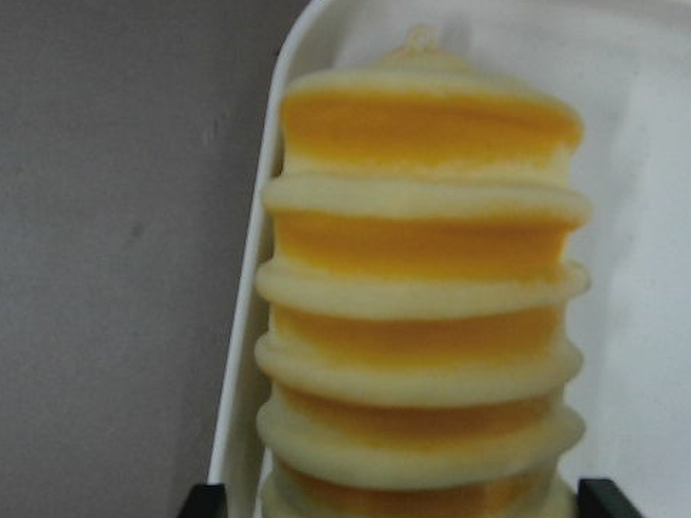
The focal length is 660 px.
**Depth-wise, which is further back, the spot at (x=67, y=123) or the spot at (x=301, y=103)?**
spot at (x=67, y=123)

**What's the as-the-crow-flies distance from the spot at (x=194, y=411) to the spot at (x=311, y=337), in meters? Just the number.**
0.058

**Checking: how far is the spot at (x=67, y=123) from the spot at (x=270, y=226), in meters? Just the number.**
0.054

